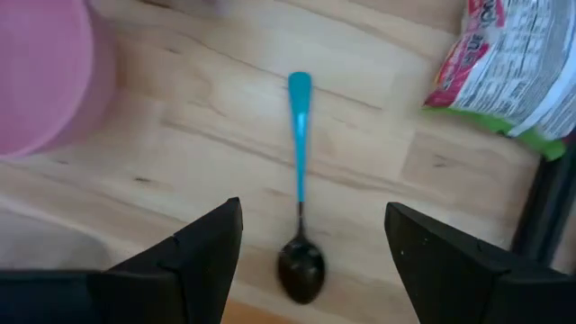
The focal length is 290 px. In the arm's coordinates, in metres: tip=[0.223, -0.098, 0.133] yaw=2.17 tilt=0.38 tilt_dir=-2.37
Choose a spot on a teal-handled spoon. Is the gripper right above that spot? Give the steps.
Teal-handled spoon: pixel (299, 162)
Spot straight below the gripper: (311, 186)
Error right in the image ~ -0.011 m
Error up in the image ~ 0.022 m
Image right, in the arm's axes = (cos(yaw), sin(yaw)) = (cos(2.17), sin(2.17)) = (-0.564, 0.826)
Image up, in the arm's axes = (-sin(yaw), cos(yaw)) = (-0.826, -0.564)
Move = error right * image right + error up * image up = -0.011 * (-0.564, 0.826) + 0.022 * (-0.826, -0.564) = (-0.012, -0.021) m
New position = tip + move = (0.223, -0.098) + (-0.012, -0.021) = (0.211, -0.119) m
Distance to move = sqrt((-0.012)**2 + (-0.021)**2) = 0.024 m
Lined up (within 0.02 m)? 0.024 >= 0.02, so no
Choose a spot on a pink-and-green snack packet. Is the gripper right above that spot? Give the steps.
Pink-and-green snack packet: pixel (513, 72)
Spot straight below the gripper: (311, 186)
Error right in the image ~ 0.146 m
Error up in the image ~ 0.088 m
Image right, in the arm's axes = (cos(yaw), sin(yaw)) = (cos(2.17), sin(2.17)) = (-0.564, 0.826)
Image up, in the arm's axes = (-sin(yaw), cos(yaw)) = (-0.826, -0.564)
Move = error right * image right + error up * image up = 0.146 * (-0.564, 0.826) + 0.088 * (-0.826, -0.564) = (-0.155, 0.071) m
New position = tip + move = (0.223, -0.098) + (-0.155, 0.071) = (0.068, -0.027) m
Distance to move = sqrt((-0.155)**2 + 0.071**2) = 0.170 m
Lined up (within 0.02 m)? 0.170 >= 0.02, so no
